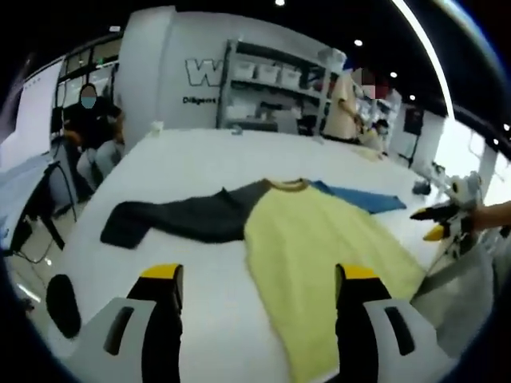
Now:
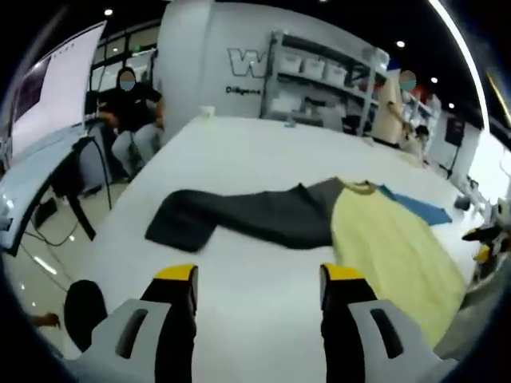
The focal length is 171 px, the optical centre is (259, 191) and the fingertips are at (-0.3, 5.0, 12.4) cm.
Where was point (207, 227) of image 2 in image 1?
[142, 229]
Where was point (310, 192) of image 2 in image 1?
[232, 195]
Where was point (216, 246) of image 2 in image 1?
[149, 244]
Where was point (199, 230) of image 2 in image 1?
[137, 232]
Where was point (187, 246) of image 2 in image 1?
[127, 245]
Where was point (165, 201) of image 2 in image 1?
[113, 211]
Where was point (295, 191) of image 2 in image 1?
[220, 195]
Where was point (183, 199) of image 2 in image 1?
[127, 209]
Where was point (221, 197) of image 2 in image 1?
[156, 205]
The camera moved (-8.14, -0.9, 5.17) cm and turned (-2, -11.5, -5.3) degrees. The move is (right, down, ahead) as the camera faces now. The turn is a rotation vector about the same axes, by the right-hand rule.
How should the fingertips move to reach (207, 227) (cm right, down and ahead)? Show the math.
Match in image 1: (142, 229)
Lens distortion: too large to triangulate
Depth by eye: about 22.5 cm
Right of the camera: about -7.2 cm
Down from the camera: about 4.9 cm
Offset = (right, down, depth) - fingertips = (-7.2, 4.9, 22.5) - (-0.3, 5.0, 12.4) = (-6.9, -0.1, 10.1) cm
Is that point where the fingertips would close? no
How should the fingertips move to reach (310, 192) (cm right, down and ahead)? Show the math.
Match in image 1: (232, 195)
Lens distortion: small
With the camera's turn undone = (232, 195) rotated by (2, 11.5, 5.3) degrees = (267, 188)
Parallax in x = 267 - 310 = -43 px
Pixels from centre = 267 - 259 = 8 px
Depth = (focal length * move right - pixels from centre * move ahead) / parallax = (171 * (-8.14) - 8 * 5.17) / (-43) = (-1391.94 - 41.36) / (-43) = -1433.3 / (-43) = 33.3 cm
Right of the camera: about 10.3 cm
Down from the camera: about 0.2 cm
Offset = (right, down, depth) - fingertips = (10.3, 0.2, 33.3) - (-0.3, 5.0, 12.4) = (10.6, -4.8, 20.9) cm
Is that point where the fingertips would close? no
